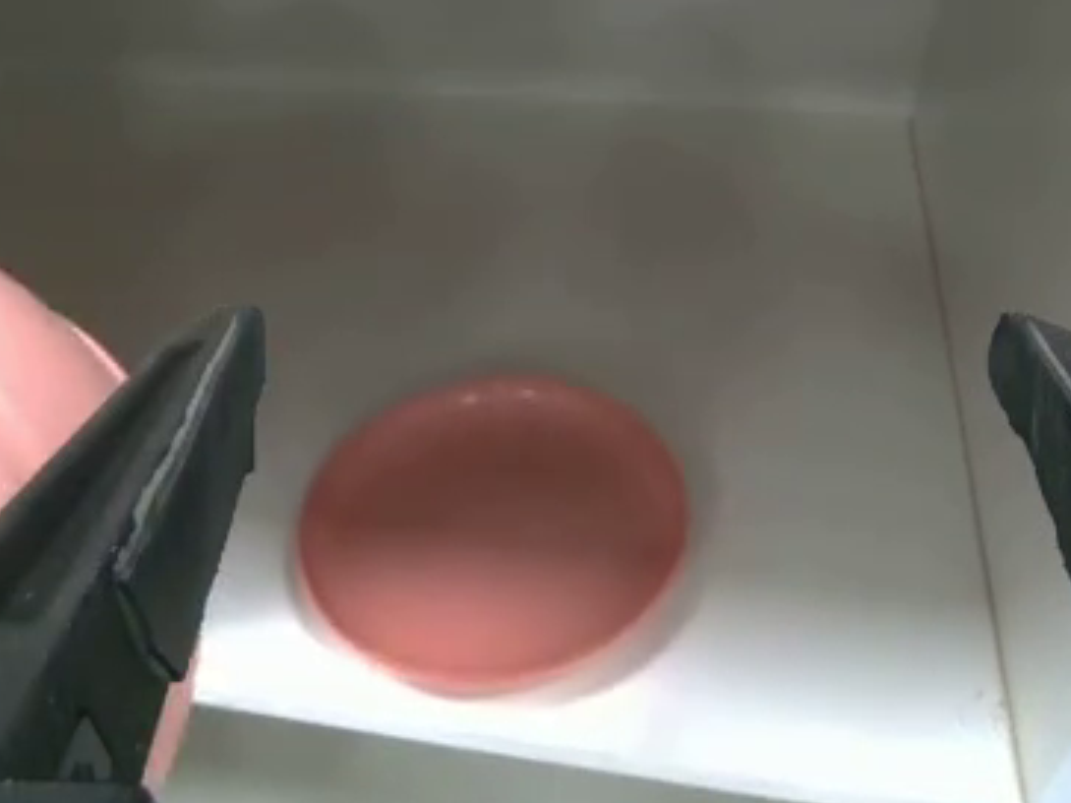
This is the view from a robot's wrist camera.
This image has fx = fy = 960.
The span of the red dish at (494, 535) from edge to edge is 17.8cm.
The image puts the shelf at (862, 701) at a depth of 37.9cm.
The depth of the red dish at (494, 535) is 42.8cm.
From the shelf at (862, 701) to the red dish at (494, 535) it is 16.8cm.
